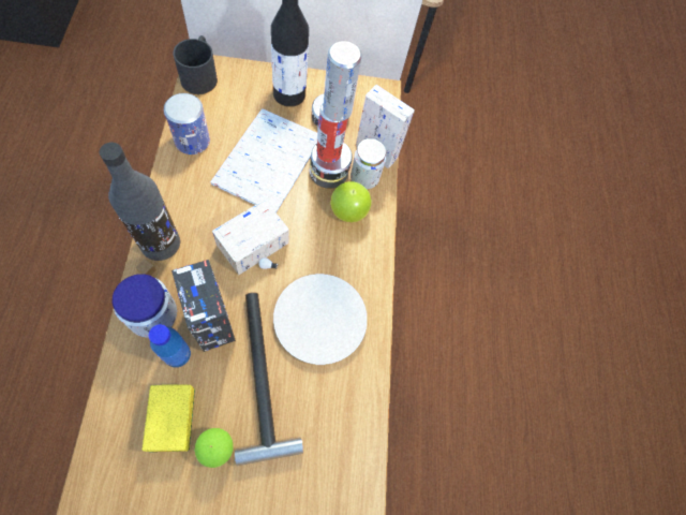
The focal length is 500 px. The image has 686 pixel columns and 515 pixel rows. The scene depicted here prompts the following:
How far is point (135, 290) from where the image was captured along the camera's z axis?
0.82 meters

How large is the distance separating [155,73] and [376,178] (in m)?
1.44

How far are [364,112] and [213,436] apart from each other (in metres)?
0.66

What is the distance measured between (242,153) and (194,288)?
394 millimetres

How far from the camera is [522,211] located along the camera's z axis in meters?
1.96

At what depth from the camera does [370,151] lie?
3.233 ft

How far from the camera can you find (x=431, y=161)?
2.01 metres

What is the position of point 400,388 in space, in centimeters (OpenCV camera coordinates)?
(18.9, 43.1, 163.0)

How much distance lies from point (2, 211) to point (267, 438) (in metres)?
1.47

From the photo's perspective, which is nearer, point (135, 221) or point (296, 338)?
point (135, 221)

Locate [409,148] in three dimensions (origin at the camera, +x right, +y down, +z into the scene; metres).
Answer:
(0.274, -0.444, 2.023)

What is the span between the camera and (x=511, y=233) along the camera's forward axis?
191.3 cm

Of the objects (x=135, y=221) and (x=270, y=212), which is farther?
(x=270, y=212)

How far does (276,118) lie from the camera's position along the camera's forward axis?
3.626 ft

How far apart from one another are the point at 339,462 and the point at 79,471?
41.9 centimetres

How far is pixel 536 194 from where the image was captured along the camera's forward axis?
199.7 centimetres

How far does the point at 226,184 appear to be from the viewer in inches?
40.39

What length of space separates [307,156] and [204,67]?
28.7 cm

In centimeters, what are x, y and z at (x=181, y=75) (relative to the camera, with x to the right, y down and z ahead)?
(-35.0, -39.5, 108.0)

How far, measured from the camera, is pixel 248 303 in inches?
36.05
